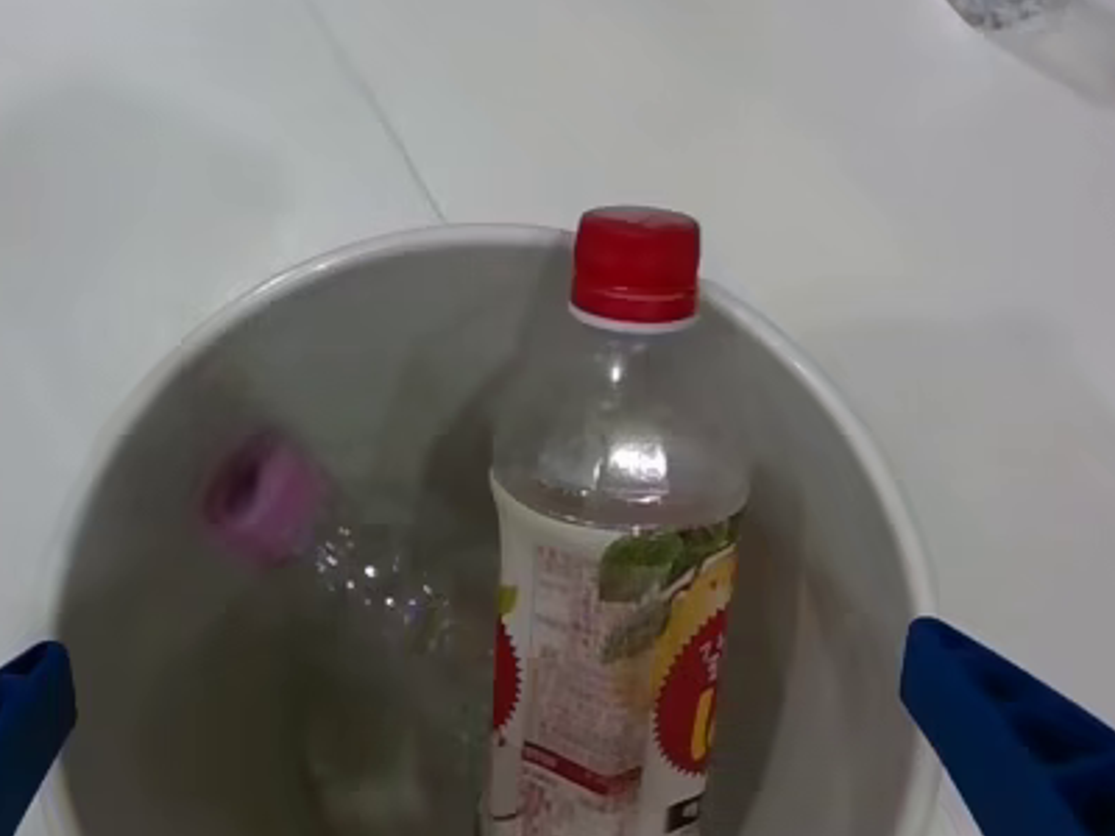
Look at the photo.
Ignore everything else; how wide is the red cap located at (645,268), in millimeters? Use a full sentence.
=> The real width of the red cap located at (645,268) is roughly 28 millimeters.
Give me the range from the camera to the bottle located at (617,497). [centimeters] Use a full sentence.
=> The z-distance from the camera to the bottle located at (617,497) is 26.8 centimeters.
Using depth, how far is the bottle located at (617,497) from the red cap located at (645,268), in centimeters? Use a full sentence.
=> The distance of the bottle located at (617,497) from the red cap located at (645,268) is about 5.6 centimeters.
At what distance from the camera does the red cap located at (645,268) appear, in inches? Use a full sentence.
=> The red cap located at (645,268) appears at a camera distance of 10.1 inches.
